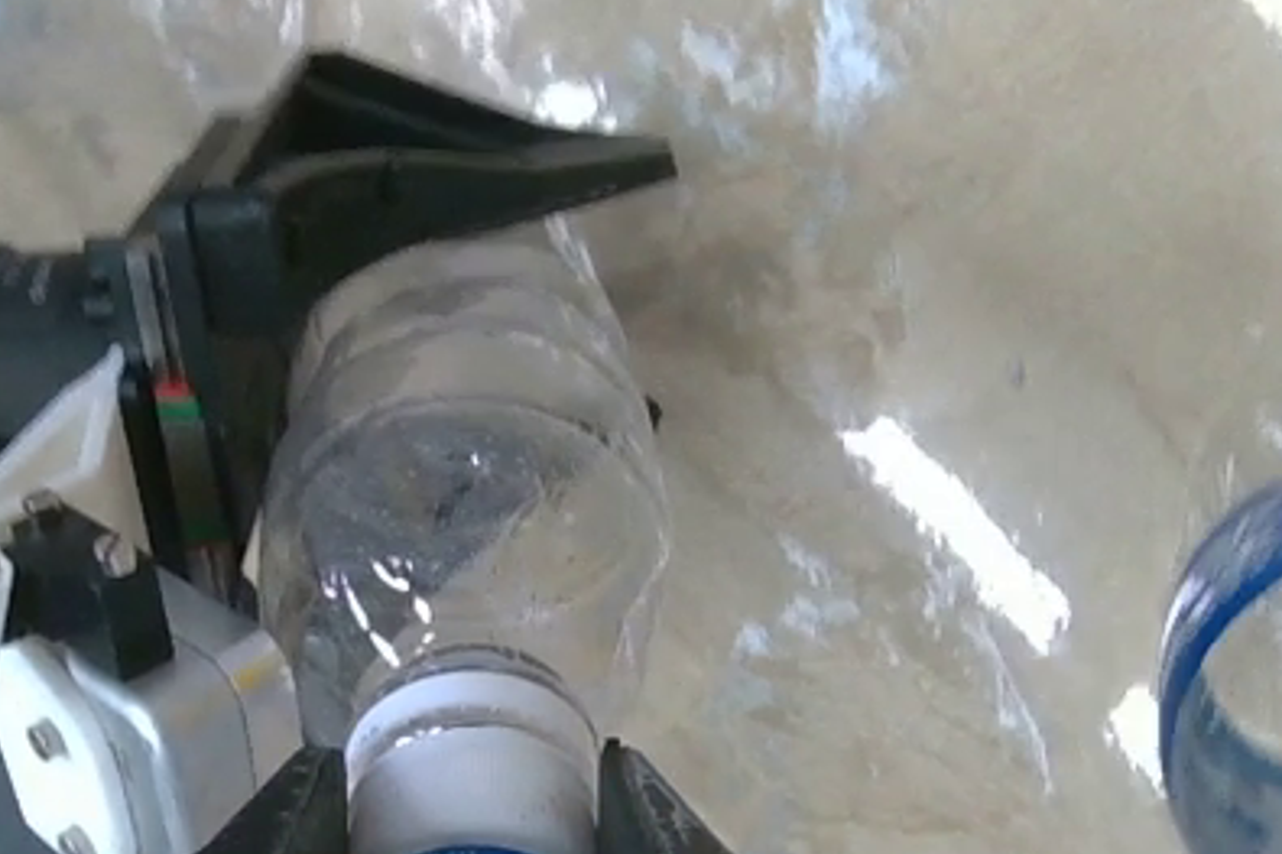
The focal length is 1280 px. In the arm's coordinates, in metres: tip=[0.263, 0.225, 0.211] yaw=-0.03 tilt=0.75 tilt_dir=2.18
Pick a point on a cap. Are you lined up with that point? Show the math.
Cap: pixel (472, 767)
Where the gripper would land, going straight down: (598, 673)
Error right in the image: about 0.007 m (measured parallel to the ground, though from here the point appears left of the landing spot)
Error up in the image: about 0.006 m (measured parallel to the ground, though from here the point appears below the landing spot)
Image right, in the arm's axes = (cos(yaw), sin(yaw)) = (cos(-0.03), sin(-0.03)) = (1.000, -0.030)
Image up, in the arm's axes = (-sin(yaw), cos(yaw)) = (0.030, 1.000)
Move = error right * image right + error up * image up = 0.007 * (1.000, -0.030) + 0.006 * (0.030, 1.000) = (0.007, 0.006) m
Target = tip + move = (0.263, 0.225) + (0.007, 0.006) = (0.270, 0.231) m
Length of the move = sqrt(0.007^2 + 0.006^2) = 0.009 m
Lined up (within 0.02 m)? 0.009 < 0.02, so yes
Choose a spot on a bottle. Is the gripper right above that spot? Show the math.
Bottle: pixel (465, 550)
Where the gripper would land, going straight down: (598, 673)
Error right in the image: about -0.015 m
Error up in the image: about 0.019 m
Image right, in the arm's axes = (cos(yaw), sin(yaw)) = (cos(-0.03), sin(-0.03)) = (1.000, -0.030)
Image up, in the arm's axes = (-sin(yaw), cos(yaw)) = (0.030, 1.000)
Move = error right * image right + error up * image up = -0.015 * (1.000, -0.030) + 0.019 * (0.030, 1.000) = (-0.014, 0.019) m
Target = tip + move = (0.263, 0.225) + (-0.014, 0.019) = (0.249, 0.244) m
Length of the move = sqrt((-0.014)^2 + 0.019^2) = 0.024 m
Lined up (within 0.02 m)? 0.024 >= 0.02, so no
